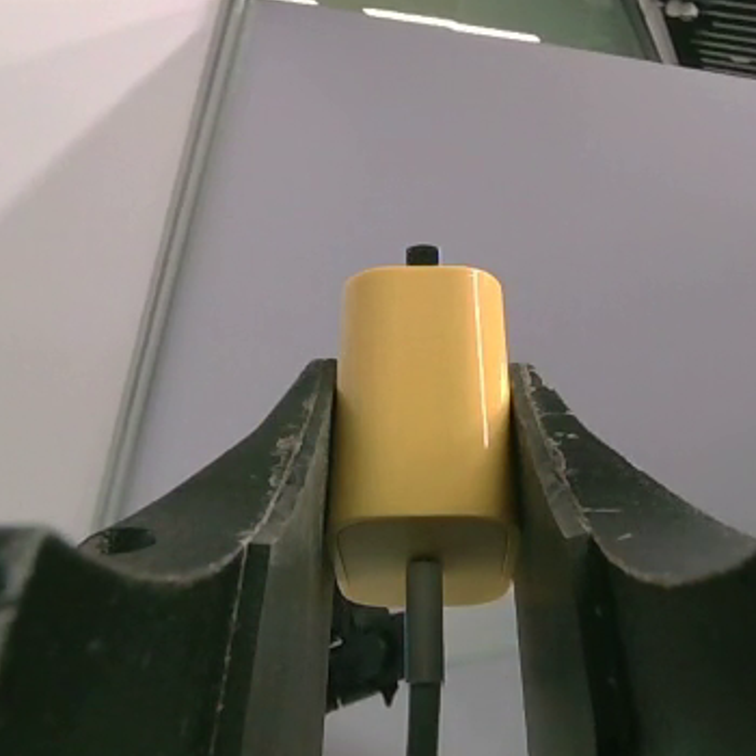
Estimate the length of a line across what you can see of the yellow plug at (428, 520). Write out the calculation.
Real size ≈ 1.8 cm
Edges: (329, 520), (515, 520)
Size in the image = 515 − 329 = 186 px
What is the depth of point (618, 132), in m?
0.97
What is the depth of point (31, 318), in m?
0.98
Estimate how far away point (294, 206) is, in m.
1.12
